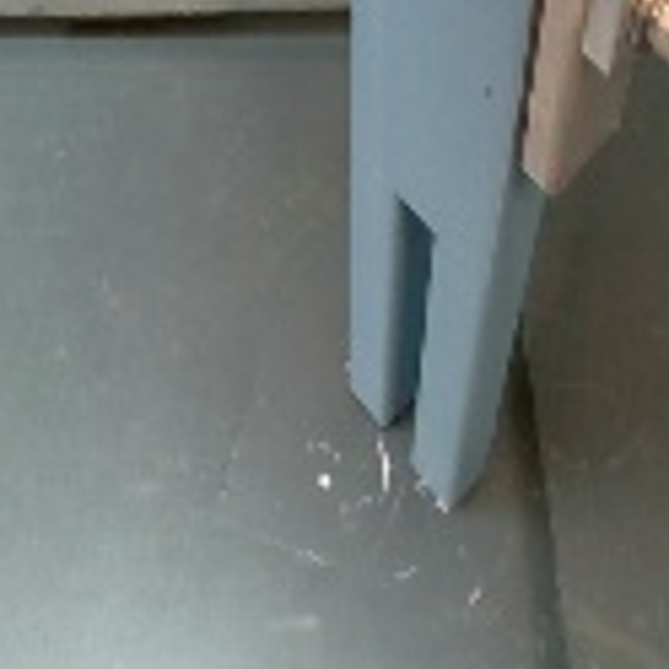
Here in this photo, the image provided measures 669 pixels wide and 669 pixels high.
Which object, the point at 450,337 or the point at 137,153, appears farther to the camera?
the point at 137,153

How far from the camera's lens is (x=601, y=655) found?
7.33 inches

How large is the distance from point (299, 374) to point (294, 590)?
47mm

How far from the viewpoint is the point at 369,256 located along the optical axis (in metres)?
0.189

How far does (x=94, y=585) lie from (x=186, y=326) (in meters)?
0.059

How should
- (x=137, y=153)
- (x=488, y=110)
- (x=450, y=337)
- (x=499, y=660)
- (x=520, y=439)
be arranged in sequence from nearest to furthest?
(x=488, y=110)
(x=450, y=337)
(x=499, y=660)
(x=520, y=439)
(x=137, y=153)

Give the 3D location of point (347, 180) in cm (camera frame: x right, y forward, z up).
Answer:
(0.5, 27.1, 3.7)

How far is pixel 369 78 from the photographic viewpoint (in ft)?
0.513

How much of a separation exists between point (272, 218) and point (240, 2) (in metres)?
0.070

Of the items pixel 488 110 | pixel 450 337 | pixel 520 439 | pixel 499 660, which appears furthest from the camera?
pixel 520 439

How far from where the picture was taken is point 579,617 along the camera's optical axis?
19.2cm

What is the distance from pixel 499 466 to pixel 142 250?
117 mm

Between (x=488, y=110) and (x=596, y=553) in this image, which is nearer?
(x=488, y=110)

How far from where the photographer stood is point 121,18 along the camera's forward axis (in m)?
0.309

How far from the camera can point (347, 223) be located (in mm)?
263

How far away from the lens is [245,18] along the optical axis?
306 mm

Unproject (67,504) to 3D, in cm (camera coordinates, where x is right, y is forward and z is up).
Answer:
(-6.8, 22.8, -3.2)

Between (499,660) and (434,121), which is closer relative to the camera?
(434,121)

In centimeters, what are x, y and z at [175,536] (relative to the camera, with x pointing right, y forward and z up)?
(-3.9, 22.2, -3.8)

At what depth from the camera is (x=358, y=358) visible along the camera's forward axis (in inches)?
8.71

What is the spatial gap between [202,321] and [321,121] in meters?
0.069

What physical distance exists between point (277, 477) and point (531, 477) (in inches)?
2.62

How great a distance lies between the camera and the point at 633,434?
195 mm
